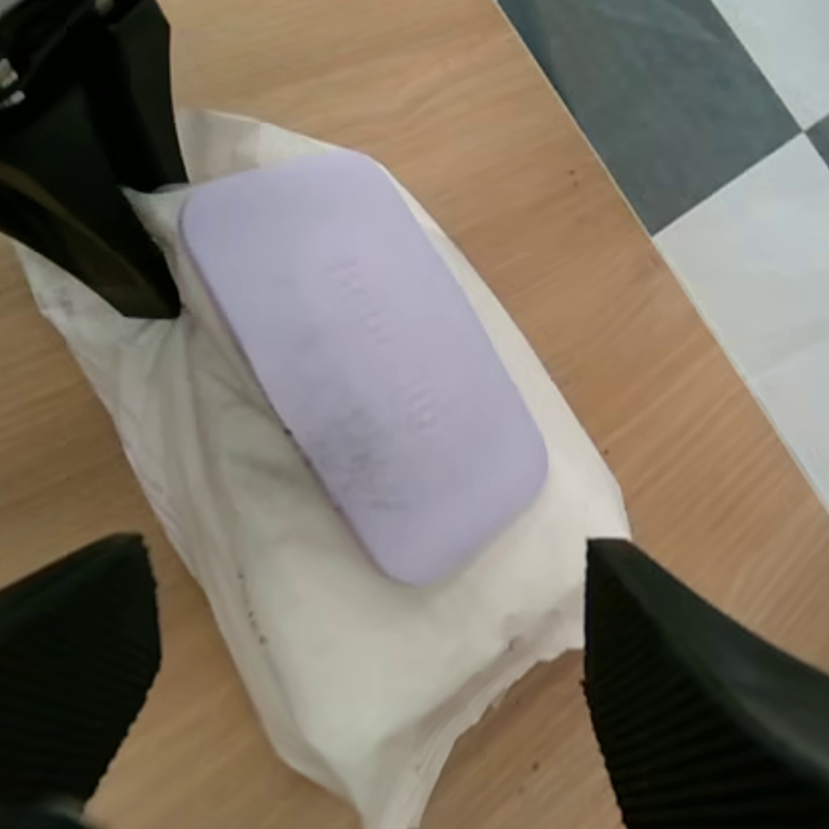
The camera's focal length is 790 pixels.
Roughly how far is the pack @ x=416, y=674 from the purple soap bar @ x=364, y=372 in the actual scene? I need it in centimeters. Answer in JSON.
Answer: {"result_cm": 7.7}
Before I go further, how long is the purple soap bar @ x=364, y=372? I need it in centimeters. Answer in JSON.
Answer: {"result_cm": 11.7}
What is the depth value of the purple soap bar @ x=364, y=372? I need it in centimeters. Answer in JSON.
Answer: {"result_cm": 20.2}
